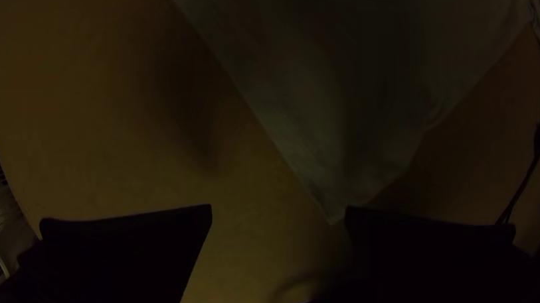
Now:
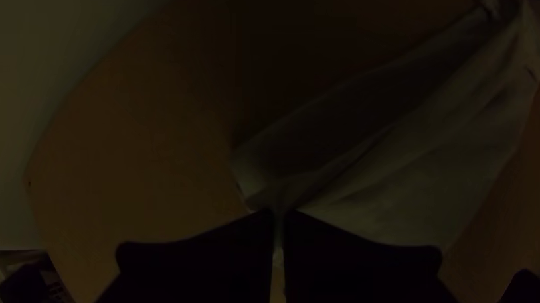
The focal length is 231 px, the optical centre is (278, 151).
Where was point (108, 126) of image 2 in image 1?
out of view
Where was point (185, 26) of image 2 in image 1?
out of view
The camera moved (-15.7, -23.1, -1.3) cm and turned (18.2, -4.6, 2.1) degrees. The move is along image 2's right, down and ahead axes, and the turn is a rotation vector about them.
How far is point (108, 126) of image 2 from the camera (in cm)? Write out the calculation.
In image 1: out of view, so can't triangulate
Depth by eye ~ 18.5 cm
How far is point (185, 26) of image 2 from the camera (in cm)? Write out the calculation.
In image 1: out of view, so can't triangulate
Depth by eye ~ 19.8 cm
